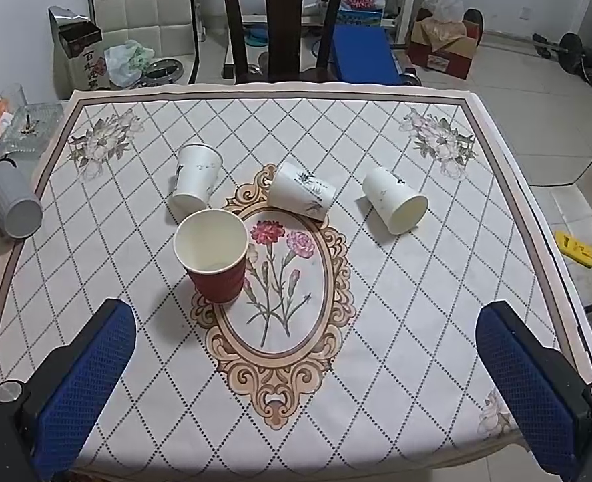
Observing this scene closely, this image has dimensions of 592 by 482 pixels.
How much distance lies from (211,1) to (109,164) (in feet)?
6.50

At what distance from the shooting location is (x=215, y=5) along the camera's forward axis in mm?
2189

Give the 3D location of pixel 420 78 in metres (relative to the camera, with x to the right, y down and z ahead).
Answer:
(0.703, -0.899, 2.111)

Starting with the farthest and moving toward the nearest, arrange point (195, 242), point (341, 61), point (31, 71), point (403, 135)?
1. point (341, 61)
2. point (31, 71)
3. point (403, 135)
4. point (195, 242)

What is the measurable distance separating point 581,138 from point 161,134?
2.31 m

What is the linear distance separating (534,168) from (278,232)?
1695mm

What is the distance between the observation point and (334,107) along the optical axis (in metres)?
0.79

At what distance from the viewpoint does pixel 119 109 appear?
770mm

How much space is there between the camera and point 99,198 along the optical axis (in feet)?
2.08

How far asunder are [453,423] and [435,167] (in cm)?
44.5

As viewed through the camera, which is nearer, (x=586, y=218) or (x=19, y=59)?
(x=19, y=59)

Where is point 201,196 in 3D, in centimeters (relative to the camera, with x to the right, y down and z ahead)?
(-13.9, -6.4, 59.5)

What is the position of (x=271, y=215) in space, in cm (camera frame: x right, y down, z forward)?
(-3.7, -3.9, 63.1)

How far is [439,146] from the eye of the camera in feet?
2.42

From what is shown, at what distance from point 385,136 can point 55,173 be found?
0.63 m

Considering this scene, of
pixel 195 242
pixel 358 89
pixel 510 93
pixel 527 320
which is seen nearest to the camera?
pixel 195 242

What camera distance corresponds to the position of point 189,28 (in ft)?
4.47

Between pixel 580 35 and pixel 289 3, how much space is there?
261.8cm

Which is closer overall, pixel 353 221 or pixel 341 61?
pixel 353 221

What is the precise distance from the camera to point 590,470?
0.171 feet

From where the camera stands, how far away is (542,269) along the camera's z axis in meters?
0.58

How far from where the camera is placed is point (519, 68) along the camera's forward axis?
2343mm

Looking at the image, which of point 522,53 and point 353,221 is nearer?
point 353,221
